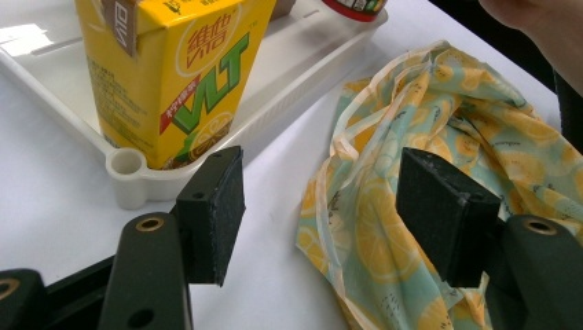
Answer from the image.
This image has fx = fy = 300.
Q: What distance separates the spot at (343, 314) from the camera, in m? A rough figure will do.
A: 0.17 meters
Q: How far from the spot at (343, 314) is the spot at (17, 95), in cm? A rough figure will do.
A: 23 centimeters
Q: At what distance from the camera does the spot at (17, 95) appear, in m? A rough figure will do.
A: 0.17 meters
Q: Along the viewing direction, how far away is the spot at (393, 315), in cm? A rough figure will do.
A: 14 centimeters
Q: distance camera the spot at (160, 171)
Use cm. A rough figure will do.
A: 14 centimeters
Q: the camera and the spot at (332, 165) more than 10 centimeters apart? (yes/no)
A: yes
